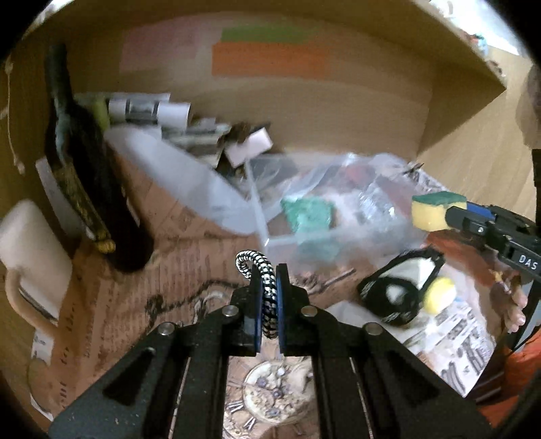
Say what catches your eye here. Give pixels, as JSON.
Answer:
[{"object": "braided cord", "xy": [266, 297]}]

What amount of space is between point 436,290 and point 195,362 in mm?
240

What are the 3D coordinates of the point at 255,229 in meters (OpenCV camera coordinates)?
(-0.021, 0.014, 0.278)

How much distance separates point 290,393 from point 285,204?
9.41 inches

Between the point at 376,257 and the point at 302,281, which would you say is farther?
the point at 376,257

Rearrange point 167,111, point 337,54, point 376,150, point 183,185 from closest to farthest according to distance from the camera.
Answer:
point 167,111 < point 183,185 < point 337,54 < point 376,150

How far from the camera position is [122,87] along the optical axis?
9.77 inches

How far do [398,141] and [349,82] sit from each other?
210mm

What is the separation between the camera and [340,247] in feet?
0.688

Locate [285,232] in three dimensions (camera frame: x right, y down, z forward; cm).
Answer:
(2.1, 1.9, 28.2)

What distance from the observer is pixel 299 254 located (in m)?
0.201

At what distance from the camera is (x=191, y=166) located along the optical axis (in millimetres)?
250

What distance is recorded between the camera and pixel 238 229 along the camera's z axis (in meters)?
0.272

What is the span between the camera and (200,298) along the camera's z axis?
0.655ft

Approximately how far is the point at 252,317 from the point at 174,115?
23.9 centimetres

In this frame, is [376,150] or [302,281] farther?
[376,150]

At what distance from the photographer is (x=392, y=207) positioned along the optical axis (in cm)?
29.3

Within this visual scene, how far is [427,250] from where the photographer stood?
0.694ft
